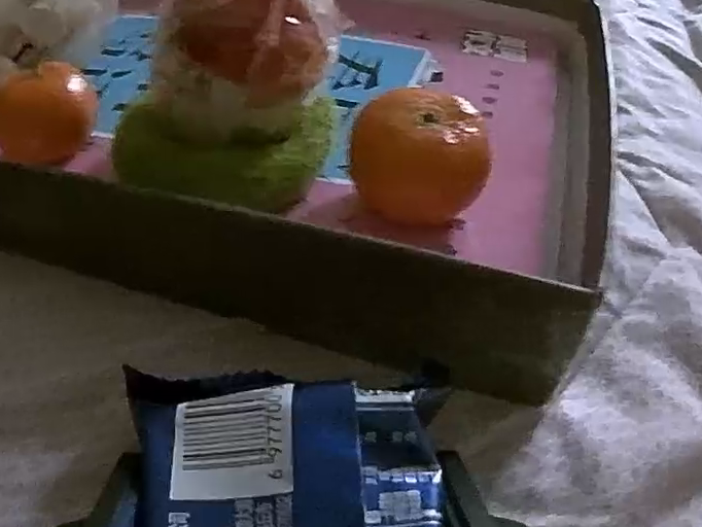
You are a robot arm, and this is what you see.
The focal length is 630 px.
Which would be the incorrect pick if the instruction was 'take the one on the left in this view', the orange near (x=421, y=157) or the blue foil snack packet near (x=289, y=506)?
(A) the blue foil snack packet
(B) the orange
B

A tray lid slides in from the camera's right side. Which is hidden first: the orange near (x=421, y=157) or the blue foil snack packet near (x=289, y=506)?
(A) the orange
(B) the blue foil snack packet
A

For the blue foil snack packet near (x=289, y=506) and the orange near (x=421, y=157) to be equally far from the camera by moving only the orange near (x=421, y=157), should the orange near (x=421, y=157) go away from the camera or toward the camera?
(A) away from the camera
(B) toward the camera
B

